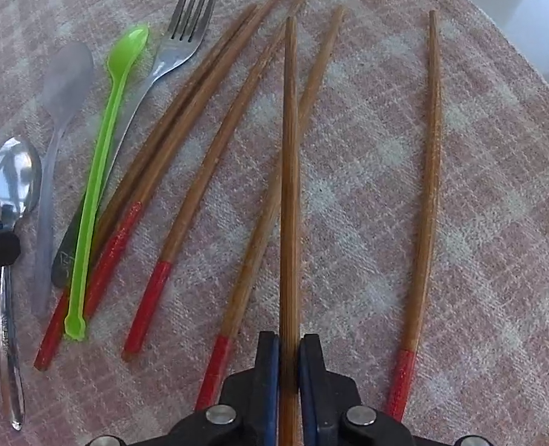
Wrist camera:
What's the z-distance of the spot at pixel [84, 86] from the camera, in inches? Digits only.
7.3

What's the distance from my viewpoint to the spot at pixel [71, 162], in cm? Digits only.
17.5

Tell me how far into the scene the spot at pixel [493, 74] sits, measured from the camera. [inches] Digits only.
6.3

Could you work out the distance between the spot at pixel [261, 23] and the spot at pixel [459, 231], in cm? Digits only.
14.4

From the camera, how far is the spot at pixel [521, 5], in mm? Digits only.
172

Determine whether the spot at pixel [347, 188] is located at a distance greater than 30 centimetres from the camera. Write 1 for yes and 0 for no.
0

